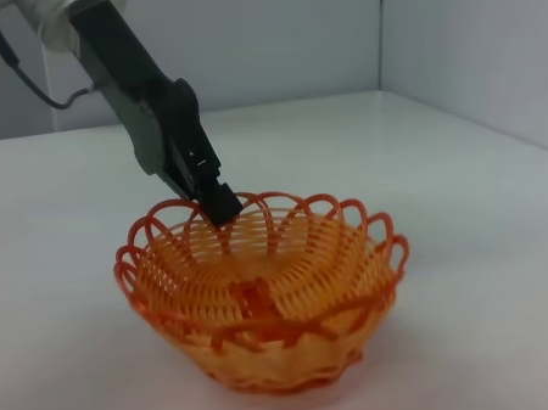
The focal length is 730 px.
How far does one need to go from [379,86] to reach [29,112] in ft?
1.631

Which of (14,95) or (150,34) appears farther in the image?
(14,95)

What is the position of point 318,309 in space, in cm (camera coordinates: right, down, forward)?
(2.3, 5.4, 38.6)

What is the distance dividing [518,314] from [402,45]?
50.1 cm

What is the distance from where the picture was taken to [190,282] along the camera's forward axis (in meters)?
0.395

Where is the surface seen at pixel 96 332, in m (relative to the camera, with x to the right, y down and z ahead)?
(-0.095, 0.068, 0.400)

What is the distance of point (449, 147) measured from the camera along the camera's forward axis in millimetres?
674

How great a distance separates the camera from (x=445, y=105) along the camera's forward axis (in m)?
0.787

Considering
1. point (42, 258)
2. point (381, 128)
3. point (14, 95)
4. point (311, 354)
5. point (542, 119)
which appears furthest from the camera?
point (14, 95)

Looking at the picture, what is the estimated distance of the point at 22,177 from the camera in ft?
2.116

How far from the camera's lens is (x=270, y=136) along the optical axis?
0.729 meters

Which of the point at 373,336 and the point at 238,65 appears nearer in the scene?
the point at 373,336

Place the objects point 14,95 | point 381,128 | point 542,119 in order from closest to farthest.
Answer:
point 542,119, point 381,128, point 14,95

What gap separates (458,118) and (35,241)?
450mm

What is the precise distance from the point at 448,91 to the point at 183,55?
0.949 feet

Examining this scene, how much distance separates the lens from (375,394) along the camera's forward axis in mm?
342

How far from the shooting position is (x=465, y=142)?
2.259 ft

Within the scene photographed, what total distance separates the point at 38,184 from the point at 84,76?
202 millimetres

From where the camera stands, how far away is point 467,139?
0.696 meters

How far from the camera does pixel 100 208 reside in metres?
0.567

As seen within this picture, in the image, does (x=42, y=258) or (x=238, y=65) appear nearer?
(x=42, y=258)

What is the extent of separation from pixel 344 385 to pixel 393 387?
0.075ft

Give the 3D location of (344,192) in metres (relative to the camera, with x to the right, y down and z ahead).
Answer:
(0.055, -0.010, 0.578)
